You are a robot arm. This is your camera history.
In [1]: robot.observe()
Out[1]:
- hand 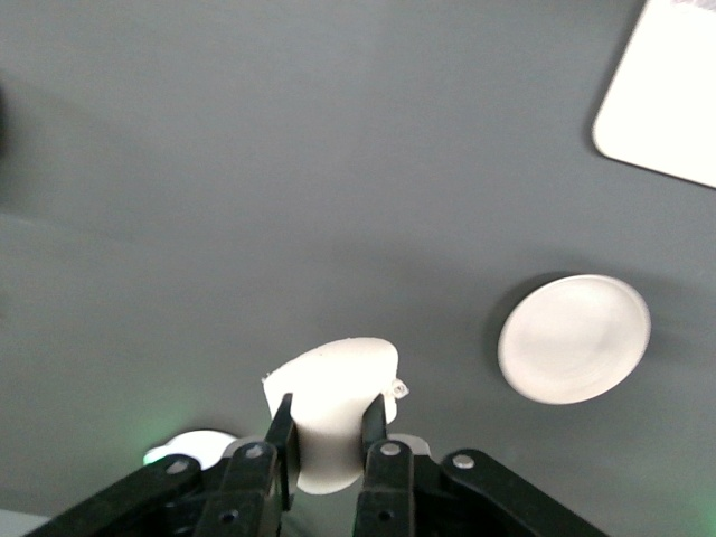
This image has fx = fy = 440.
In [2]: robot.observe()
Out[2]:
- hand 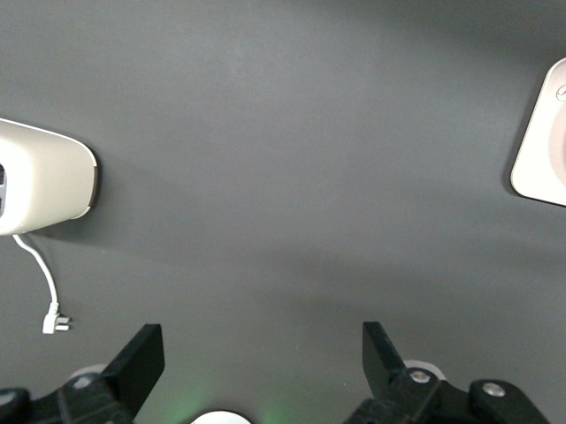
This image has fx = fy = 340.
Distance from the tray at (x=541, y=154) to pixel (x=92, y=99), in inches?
29.1 inches

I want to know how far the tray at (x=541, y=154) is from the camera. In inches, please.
21.8 inches

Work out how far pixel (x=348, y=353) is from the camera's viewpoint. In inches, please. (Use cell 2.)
25.1 inches

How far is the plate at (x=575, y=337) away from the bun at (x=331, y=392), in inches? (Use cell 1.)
22.0 inches

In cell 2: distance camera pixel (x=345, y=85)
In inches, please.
21.4 inches

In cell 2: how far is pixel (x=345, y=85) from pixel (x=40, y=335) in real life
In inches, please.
28.2 inches

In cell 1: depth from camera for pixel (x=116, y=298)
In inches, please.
23.1 inches

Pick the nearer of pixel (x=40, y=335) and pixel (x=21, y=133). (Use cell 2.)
pixel (x=21, y=133)

